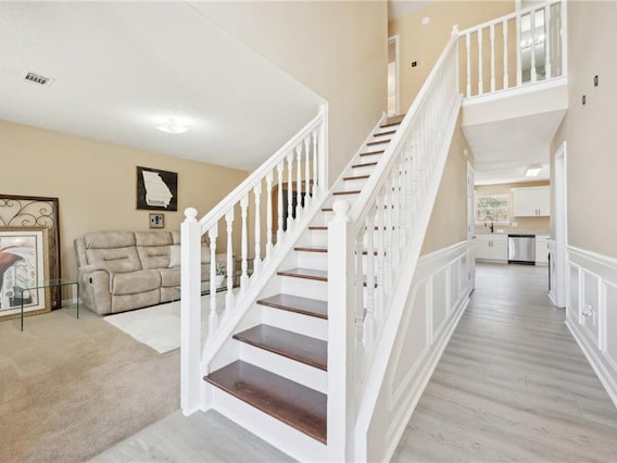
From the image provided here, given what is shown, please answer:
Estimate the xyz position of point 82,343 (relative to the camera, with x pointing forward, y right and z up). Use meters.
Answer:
(2.69, -2.14, -1.06)

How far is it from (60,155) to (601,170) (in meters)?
5.81

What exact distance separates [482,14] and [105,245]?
6953 mm

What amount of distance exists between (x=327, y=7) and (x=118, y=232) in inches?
160

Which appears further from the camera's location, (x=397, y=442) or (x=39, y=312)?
(x=39, y=312)

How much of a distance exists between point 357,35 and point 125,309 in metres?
4.48

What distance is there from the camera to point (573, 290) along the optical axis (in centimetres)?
310

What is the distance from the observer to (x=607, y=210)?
2114 mm

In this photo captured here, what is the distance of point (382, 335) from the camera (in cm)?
151

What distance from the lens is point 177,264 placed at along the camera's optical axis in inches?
179

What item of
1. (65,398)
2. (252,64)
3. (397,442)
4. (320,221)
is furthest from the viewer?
(320,221)

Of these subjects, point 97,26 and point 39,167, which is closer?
point 97,26

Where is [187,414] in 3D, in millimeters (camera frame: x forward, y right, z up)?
(1695, -711, -1070)

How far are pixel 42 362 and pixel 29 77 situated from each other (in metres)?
2.42

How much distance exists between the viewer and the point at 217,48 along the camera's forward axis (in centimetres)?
219

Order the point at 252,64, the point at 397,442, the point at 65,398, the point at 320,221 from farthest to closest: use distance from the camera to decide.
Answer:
the point at 320,221 > the point at 252,64 > the point at 65,398 > the point at 397,442

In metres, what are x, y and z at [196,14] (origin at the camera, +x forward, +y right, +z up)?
(1.86, -0.72, 1.39)

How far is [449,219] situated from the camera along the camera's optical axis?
286 centimetres

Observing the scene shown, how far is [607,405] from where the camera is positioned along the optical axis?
187 cm

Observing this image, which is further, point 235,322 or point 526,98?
point 526,98

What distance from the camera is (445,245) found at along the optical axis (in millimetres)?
2717

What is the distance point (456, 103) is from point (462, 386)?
2945 mm

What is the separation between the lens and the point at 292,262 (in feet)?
8.02
